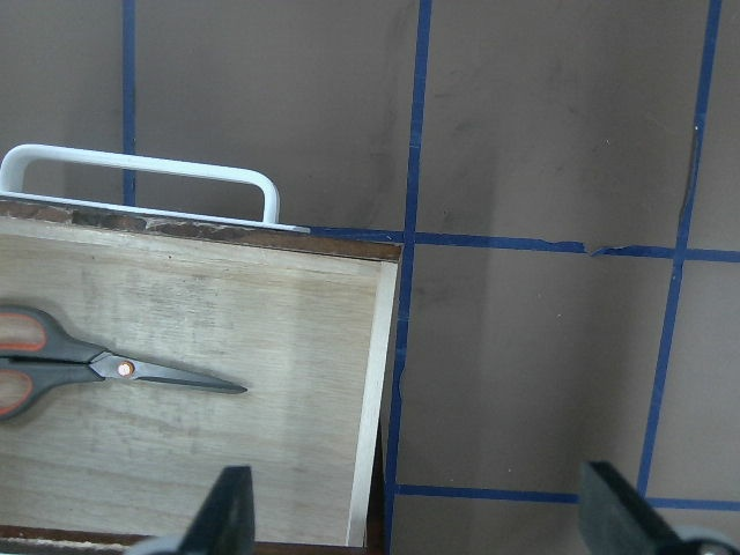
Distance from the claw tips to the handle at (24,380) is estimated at 314 mm.
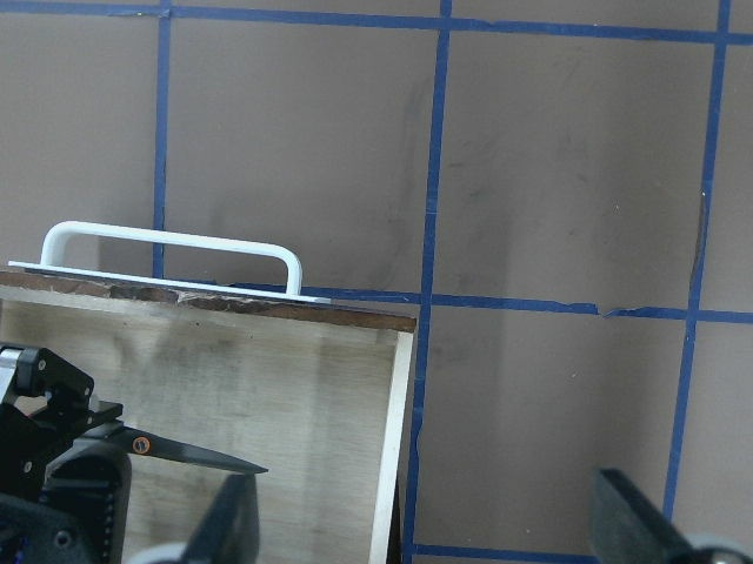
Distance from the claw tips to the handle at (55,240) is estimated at 296 mm.
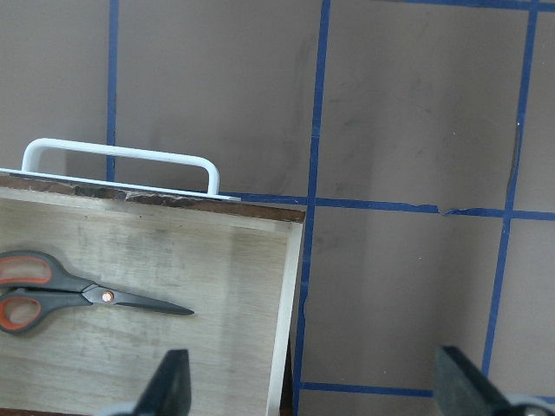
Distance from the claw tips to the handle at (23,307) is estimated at 333 mm.
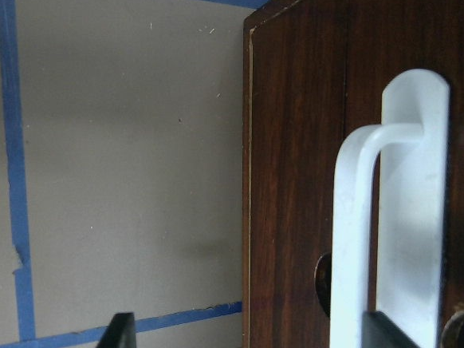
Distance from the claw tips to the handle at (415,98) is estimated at 113 mm.
